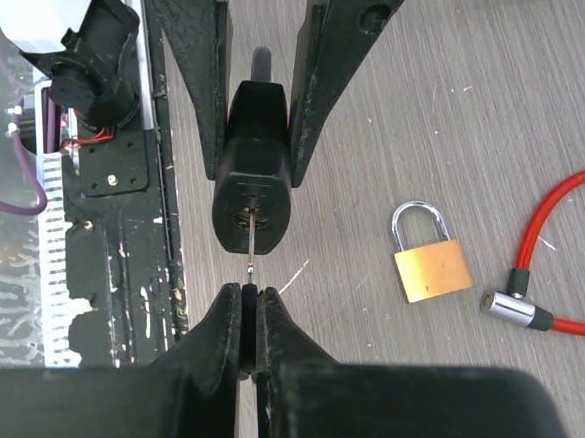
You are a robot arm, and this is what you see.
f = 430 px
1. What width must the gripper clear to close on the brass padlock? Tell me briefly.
Somewhere near 6.3 centimetres.
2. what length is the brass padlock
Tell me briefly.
10.0 centimetres.
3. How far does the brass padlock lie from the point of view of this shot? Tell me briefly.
That's 42.2 centimetres.
